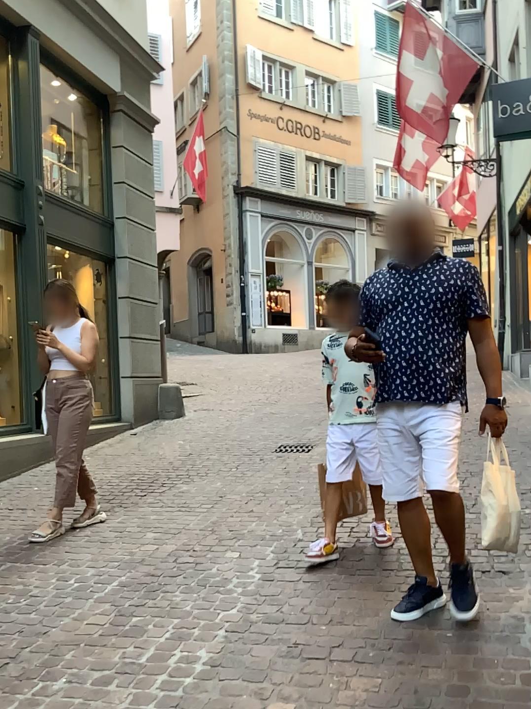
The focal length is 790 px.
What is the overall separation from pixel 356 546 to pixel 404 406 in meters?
1.23

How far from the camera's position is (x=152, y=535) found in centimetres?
472

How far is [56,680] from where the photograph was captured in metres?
2.79

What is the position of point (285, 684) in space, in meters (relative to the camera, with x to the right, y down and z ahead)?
(0.07, 1.14, 2.68)

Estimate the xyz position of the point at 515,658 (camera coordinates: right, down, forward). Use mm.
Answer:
(888, 1077, 2781)

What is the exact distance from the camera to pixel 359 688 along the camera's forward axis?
8.60ft

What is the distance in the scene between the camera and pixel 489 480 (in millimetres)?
3067

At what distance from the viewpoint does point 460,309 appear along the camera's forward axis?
3.23 metres

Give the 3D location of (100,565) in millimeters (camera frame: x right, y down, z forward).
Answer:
(-884, 1129, 4162)

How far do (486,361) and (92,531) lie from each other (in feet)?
9.03

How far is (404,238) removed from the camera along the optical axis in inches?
133

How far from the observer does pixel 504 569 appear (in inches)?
148

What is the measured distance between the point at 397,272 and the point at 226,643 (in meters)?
1.68

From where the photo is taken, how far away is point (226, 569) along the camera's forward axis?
4.01 metres

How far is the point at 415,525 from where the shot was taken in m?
3.33
